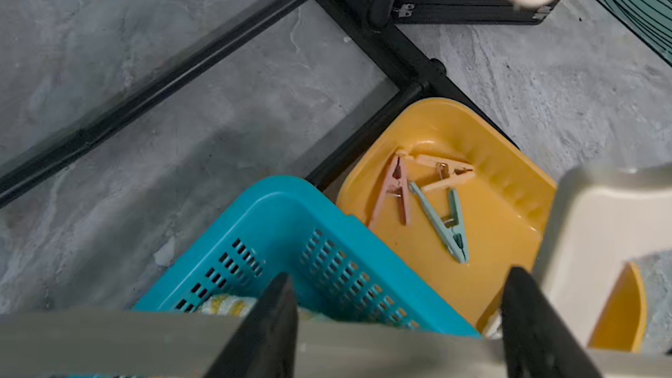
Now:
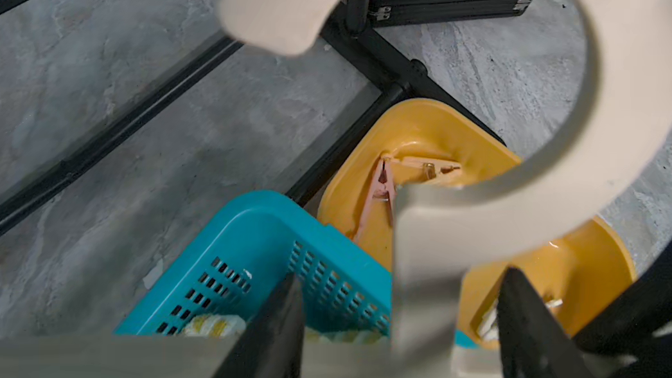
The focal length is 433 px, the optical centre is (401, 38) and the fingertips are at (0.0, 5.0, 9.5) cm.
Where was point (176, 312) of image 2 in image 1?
[195, 290]
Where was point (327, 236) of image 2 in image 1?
[349, 226]
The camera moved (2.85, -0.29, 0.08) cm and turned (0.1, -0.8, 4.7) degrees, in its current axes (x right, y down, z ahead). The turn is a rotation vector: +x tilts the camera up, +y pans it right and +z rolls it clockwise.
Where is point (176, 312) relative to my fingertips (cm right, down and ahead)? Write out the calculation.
Match in image 1: (195, 290)
Lens distortion: small
Without the rotation = (195, 290) rotated by (-0.1, 0.8, -4.7) degrees = (223, 305)
Disparity in x = 223 − 176 = 47 px
Pixels from centre = 223 − 401 = -178 px
Depth = (focal length × move right − pixels from centre × move ahead) ÷ disparity = (433 × 2.85 − (-178) × 0.08) ÷ 47 = (1234.05 − (-14.24)) ÷ 47 = 1248.29 ÷ 47 = 26.6 cm
Right of the camera ≈ -13.9 cm
Down from the camera ≈ 15.8 cm
Offset = (right, down, depth) − fingertips = (-13.9, 15.8, 26.6) − (0.0, 5.0, 9.5) = (-13.9, 10.8, 17.1) cm
Would the fingertips close on that exact spot? no
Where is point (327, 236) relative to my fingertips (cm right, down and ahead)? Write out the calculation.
Match in image 1: (349, 226)
Lens distortion: small
Without the rotation = (349, 226) rotated by (-0.1, 0.8, -4.7) degrees = (371, 230)
Disparity in x = 371 − 327 = 44 px
Pixels from centre = 371 − 401 = -30 px
Depth = (focal length × move right − pixels from centre × move ahead) ÷ disparity = (433 × 2.85 − (-30) × 0.08) ÷ 44 = (1234.05 − (-2.4)) ÷ 44 = 1236.45 ÷ 44 = 28.1 cm
Right of the camera ≈ -4.8 cm
Down from the camera ≈ 12.0 cm
Offset = (right, down, depth) − fingertips = (-4.8, 12.0, 28.1) − (0.0, 5.0, 9.5) = (-4.8, 7.0, 18.6) cm
Would the fingertips close on that exact spot? no
